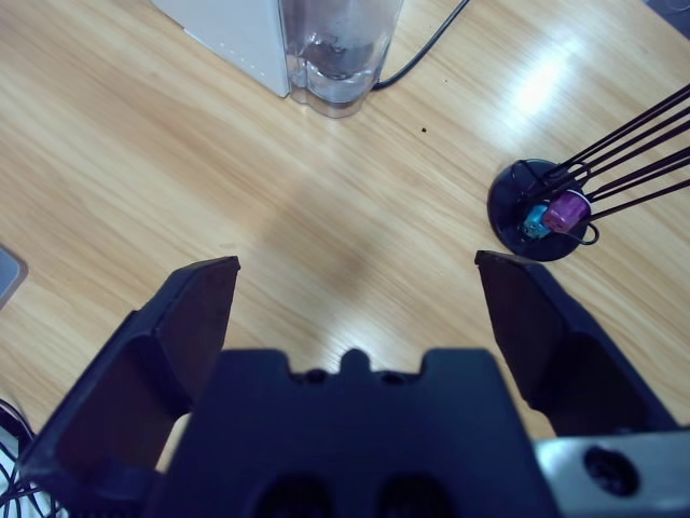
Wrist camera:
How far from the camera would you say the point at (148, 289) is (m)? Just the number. 0.290
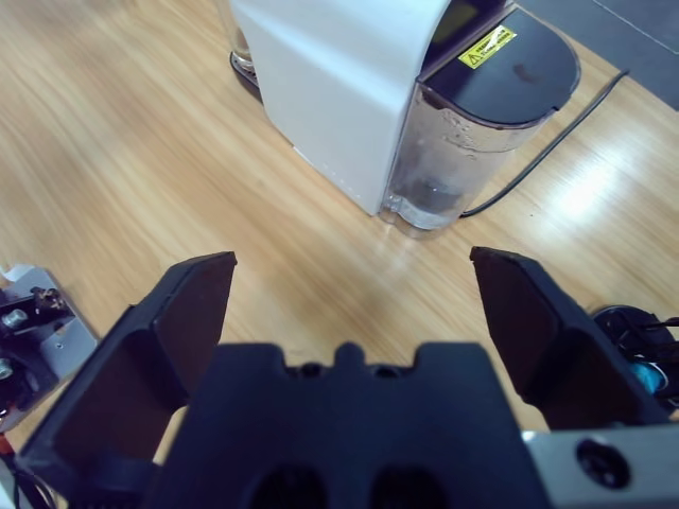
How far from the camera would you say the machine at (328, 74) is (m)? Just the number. 0.224
